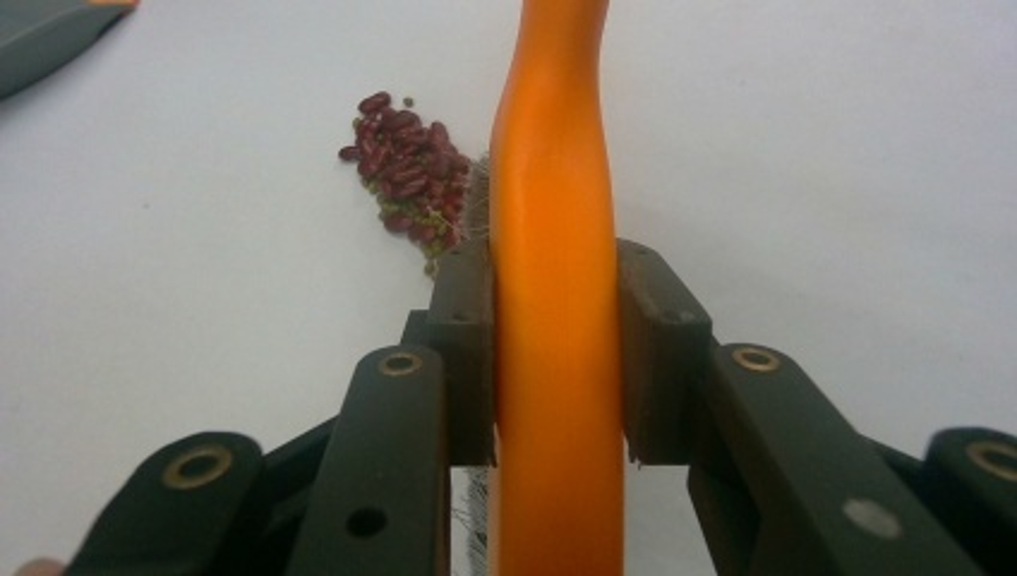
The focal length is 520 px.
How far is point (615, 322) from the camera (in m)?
0.089
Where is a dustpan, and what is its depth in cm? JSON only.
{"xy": [49, 32], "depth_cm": 29.7}
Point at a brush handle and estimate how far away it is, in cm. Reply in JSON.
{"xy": [552, 241], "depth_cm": 8.7}
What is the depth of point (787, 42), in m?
0.251
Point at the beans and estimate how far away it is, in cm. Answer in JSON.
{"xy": [411, 181], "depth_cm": 23.9}
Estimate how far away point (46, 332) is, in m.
0.232
